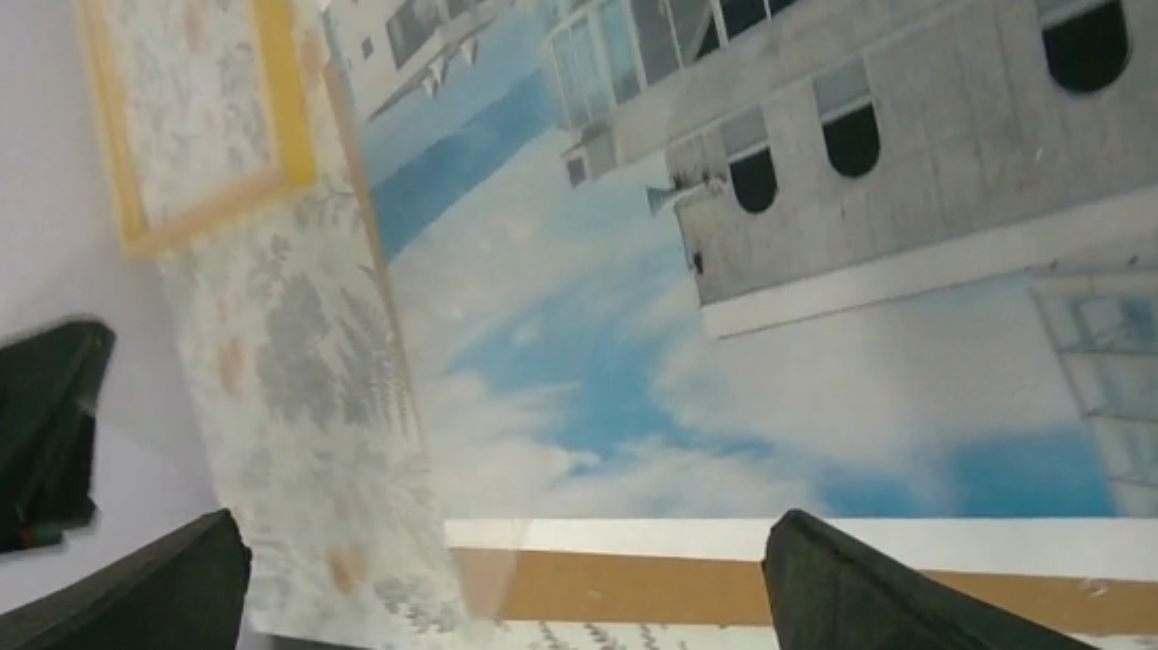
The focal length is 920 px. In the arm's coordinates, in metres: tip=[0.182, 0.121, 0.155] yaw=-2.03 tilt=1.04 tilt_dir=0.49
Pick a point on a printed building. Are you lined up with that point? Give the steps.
Printed building: at (907, 75)
Spot straight below the gripper: (981, 373)
Gap right in the picture: about -0.031 m
Gap up in the picture: about 0.071 m
Picture right, in the arm's axes = (cos(yaw), sin(yaw)) = (cos(-2.03), sin(-2.03)) = (-0.443, -0.896)
Picture up, in the arm's axes = (-sin(yaw), cos(yaw)) = (0.896, -0.443)
Move = gap right * picture right + gap up * picture up = -0.031 * (-0.443, -0.896) + 0.071 * (0.896, -0.443) = (0.077, -0.004) m
New position = tip + move = (0.182, 0.121) + (0.077, -0.004) = (0.259, 0.117) m
Length of the move = sqrt(0.077^2 + (-0.004)^2) = 0.077 m
Lined up (within 0.02 m)? 0.077 >= 0.02, so no
